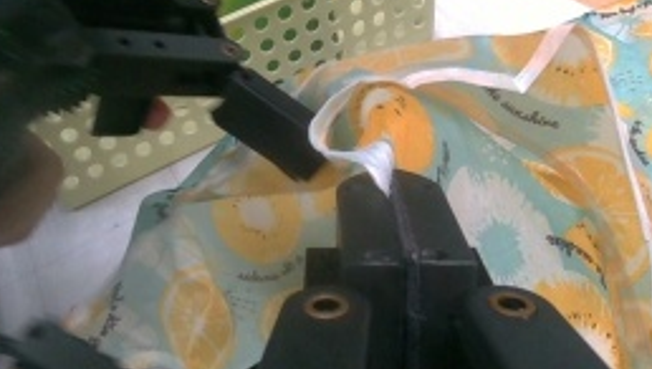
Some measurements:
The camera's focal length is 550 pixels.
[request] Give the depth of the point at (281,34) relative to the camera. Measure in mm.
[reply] Depth: 315 mm.
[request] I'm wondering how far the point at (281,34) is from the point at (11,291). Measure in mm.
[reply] approx 208 mm
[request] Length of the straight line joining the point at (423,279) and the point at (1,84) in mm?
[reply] About 114 mm.
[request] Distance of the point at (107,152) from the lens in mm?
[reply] Estimated at 314 mm.
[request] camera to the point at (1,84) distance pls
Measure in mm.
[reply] Its depth is about 133 mm.
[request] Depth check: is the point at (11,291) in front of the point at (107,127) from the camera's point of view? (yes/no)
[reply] no
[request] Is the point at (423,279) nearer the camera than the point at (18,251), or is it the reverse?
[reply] The point at (423,279).
